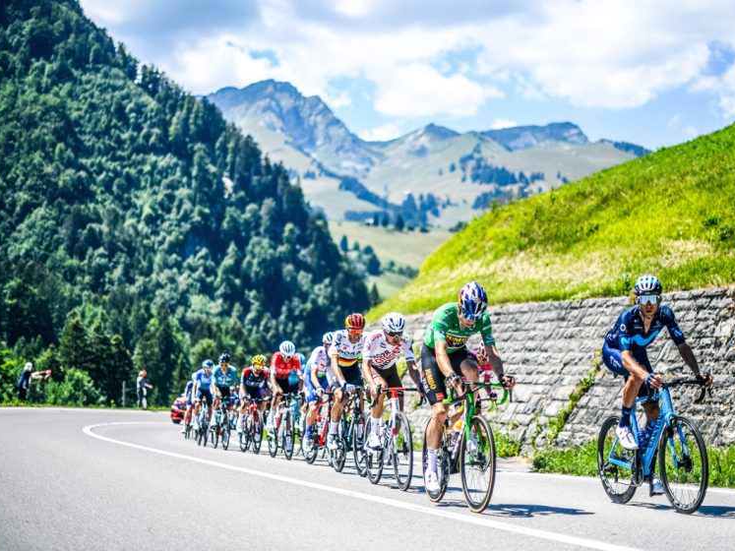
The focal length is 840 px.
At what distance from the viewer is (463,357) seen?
370 inches

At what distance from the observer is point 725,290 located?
1563 cm

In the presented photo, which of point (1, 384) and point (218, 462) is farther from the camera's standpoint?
point (1, 384)

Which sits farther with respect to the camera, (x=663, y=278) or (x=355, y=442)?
(x=663, y=278)

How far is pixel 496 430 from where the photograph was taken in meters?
17.6

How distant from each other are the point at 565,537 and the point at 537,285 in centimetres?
1712

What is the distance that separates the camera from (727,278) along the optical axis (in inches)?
639

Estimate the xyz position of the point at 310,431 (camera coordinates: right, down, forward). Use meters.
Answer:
(-1.03, 2.81, 15.13)

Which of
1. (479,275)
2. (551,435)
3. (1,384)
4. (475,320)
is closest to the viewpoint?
(475,320)

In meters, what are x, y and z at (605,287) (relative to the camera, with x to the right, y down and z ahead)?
(5.65, 0.29, 19.87)

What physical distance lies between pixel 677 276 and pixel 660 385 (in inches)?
409

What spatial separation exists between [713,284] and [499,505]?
945 cm

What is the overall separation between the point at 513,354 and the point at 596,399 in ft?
15.0

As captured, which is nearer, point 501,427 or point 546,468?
point 546,468

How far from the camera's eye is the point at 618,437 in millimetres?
8872

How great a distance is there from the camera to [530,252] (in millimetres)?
27339

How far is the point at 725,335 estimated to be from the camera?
47.9 ft

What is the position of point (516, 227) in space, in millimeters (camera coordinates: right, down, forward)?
(5327, -1710, 30073)

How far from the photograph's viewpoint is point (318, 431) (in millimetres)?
15049

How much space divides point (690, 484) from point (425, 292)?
899 inches

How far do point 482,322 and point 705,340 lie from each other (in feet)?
24.9

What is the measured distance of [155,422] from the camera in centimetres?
3415

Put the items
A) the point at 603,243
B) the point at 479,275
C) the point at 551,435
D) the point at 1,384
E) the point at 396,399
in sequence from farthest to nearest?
1. the point at 1,384
2. the point at 479,275
3. the point at 603,243
4. the point at 551,435
5. the point at 396,399
